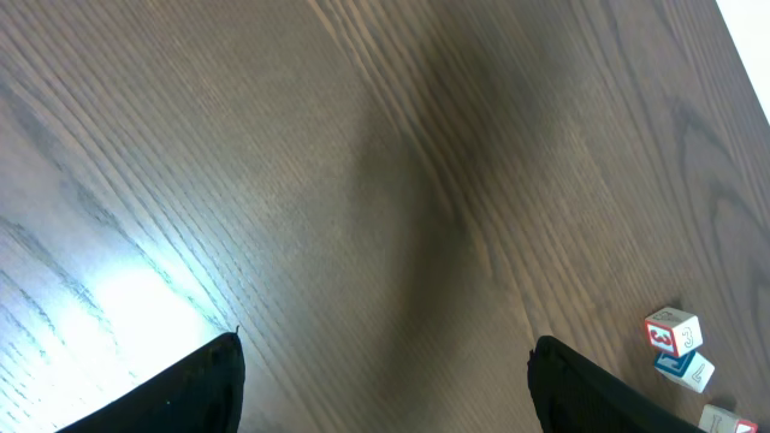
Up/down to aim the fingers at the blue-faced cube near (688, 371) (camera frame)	Down
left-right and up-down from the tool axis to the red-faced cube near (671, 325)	10.2 in right; 6.7 in down
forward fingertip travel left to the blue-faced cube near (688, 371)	7.3 in
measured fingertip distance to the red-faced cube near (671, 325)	14.6 in
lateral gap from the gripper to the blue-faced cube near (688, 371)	10.9 in right
